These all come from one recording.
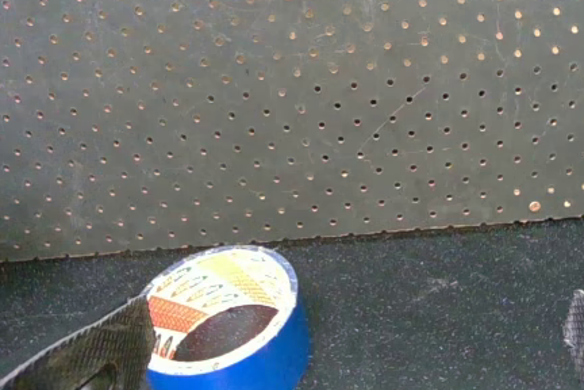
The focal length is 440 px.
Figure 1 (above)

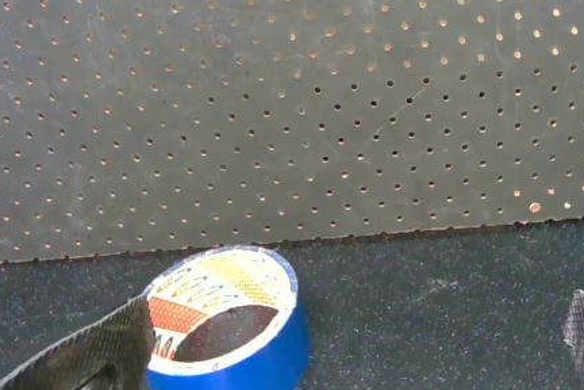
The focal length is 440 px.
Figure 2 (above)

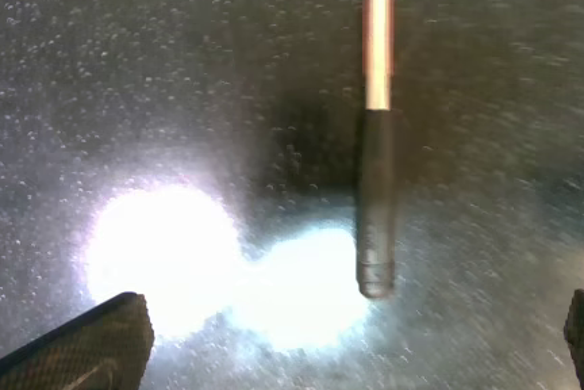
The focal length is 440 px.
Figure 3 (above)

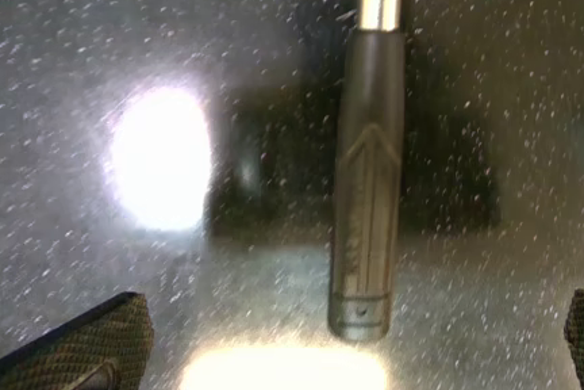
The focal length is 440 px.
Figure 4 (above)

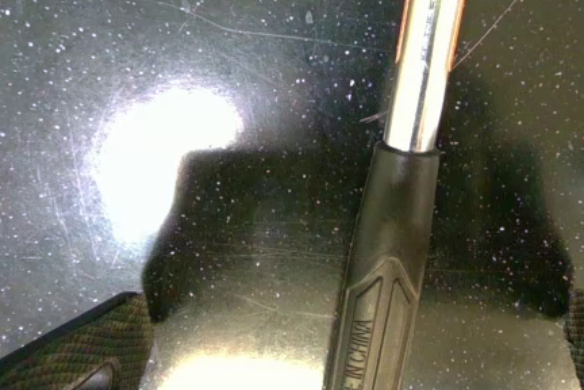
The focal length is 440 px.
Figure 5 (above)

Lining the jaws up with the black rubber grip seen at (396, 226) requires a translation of 0.7 centimetres right and 2.3 centimetres up.
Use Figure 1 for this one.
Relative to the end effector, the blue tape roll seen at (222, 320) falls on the left.
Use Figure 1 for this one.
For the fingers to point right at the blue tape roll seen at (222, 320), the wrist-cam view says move down.
